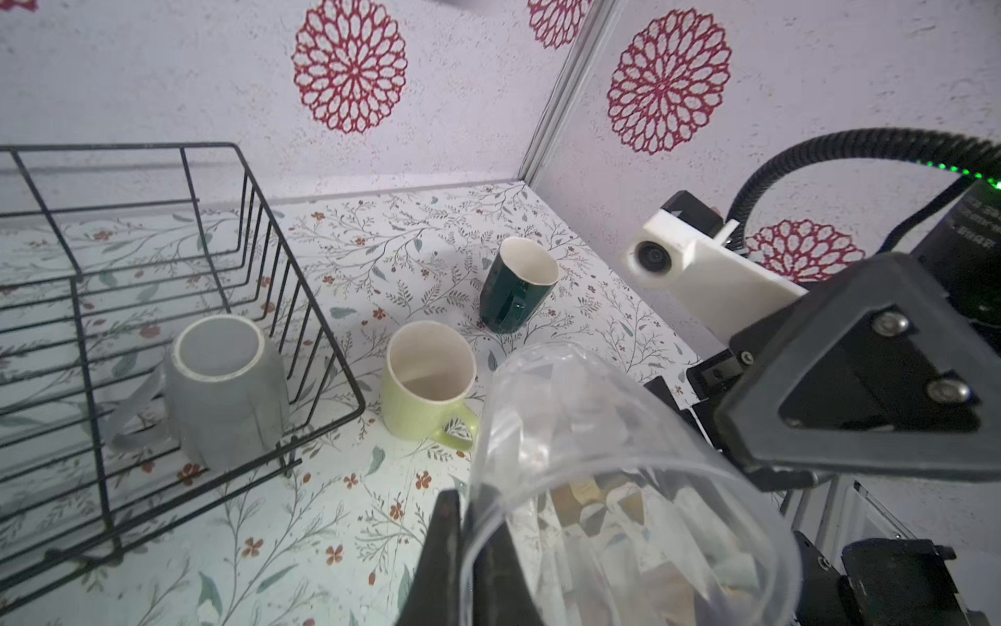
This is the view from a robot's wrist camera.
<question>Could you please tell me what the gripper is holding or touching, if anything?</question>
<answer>The gripper is holding a clear, transparent cup.</answer>
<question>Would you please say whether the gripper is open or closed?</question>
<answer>Closed around an object</answer>
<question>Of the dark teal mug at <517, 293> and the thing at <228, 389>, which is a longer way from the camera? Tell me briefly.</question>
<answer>Probably the dark teal mug.</answer>
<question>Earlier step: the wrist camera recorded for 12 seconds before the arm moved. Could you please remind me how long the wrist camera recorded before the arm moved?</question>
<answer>12 seconds</answer>
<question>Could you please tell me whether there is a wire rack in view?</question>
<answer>Yes, there is.</answer>
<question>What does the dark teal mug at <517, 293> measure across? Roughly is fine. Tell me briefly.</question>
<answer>8 centimetres or so.</answer>
